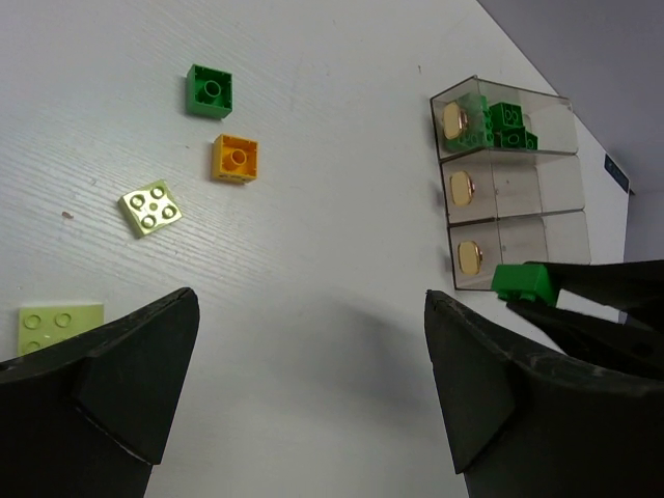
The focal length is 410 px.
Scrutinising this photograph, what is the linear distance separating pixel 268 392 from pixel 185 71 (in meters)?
0.277

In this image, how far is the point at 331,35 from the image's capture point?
0.416 m

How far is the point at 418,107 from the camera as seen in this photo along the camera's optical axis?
48.1 cm

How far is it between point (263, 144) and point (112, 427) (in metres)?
0.305

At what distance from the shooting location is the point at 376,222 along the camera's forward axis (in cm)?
43.1

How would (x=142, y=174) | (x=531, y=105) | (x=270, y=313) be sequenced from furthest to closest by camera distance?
(x=531, y=105), (x=270, y=313), (x=142, y=174)

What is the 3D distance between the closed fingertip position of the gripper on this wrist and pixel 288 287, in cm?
22.1

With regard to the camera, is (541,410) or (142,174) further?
(142,174)

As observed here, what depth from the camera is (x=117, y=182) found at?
296 millimetres

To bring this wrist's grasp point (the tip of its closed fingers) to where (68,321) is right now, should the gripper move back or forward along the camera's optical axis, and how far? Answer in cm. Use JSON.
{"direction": "forward", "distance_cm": 10.7}

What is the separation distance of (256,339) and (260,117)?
0.644 feet

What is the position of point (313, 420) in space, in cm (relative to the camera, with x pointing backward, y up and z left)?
(-37.2, -15.4, 1.0)

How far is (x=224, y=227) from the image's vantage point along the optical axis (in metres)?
0.339

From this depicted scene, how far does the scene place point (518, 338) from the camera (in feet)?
0.316

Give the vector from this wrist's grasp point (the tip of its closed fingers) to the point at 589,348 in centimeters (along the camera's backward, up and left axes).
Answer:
(-9.7, -4.1, -16.8)

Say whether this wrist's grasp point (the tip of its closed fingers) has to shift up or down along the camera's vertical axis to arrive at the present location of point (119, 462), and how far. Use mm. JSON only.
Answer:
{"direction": "down", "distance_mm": 32}

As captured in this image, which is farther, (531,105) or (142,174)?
(531,105)

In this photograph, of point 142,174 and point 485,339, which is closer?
point 485,339

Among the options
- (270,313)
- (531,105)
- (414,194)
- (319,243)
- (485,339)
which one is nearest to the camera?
(485,339)

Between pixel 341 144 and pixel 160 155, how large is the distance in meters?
0.179

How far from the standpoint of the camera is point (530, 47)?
1.999 ft

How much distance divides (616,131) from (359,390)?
0.675 meters

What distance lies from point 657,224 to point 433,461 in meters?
0.711

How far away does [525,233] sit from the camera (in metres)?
0.588

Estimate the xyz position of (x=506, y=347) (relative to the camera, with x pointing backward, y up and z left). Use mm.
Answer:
(-90, -21, -40)

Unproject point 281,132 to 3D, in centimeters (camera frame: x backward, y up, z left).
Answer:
(-37.6, 11.1, 3.9)

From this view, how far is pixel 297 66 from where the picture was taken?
39.0cm
